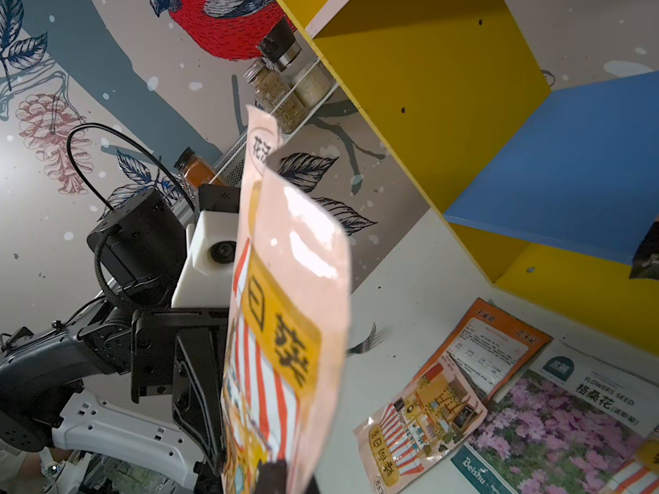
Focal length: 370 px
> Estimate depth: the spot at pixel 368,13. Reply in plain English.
About 0.413 m from the camera.
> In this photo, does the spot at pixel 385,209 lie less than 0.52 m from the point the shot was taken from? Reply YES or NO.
NO
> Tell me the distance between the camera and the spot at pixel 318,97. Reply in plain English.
0.648 m from the camera.
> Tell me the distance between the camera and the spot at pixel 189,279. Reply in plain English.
Approximately 0.233 m.
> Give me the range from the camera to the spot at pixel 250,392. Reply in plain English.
0.096 m, roughly.
